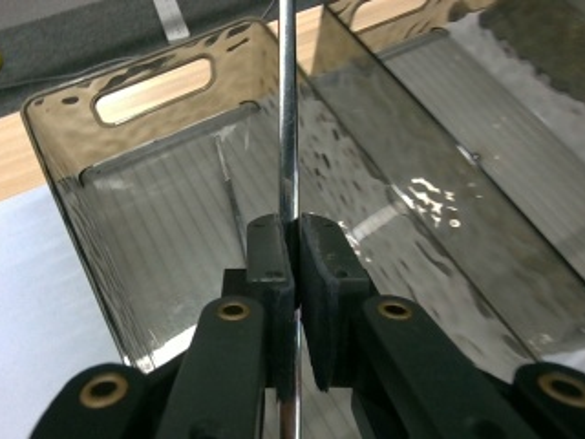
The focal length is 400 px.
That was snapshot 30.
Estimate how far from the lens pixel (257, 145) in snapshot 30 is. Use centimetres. 30.0
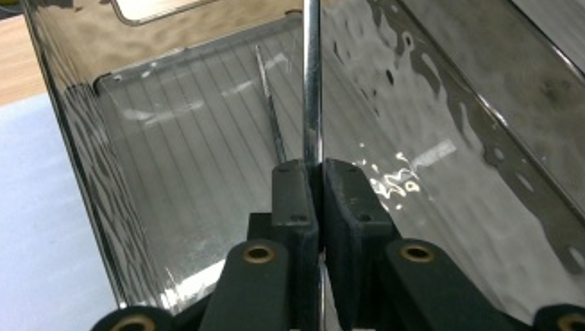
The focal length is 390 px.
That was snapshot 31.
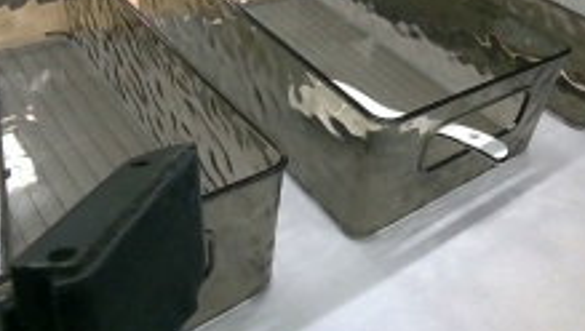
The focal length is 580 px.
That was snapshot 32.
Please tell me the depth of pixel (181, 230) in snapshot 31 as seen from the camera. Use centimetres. 20.0
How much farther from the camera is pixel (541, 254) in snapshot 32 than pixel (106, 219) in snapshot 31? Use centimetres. 15.9
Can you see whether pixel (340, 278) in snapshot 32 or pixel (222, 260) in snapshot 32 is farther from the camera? pixel (340, 278) in snapshot 32
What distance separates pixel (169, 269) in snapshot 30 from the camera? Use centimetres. 25.1
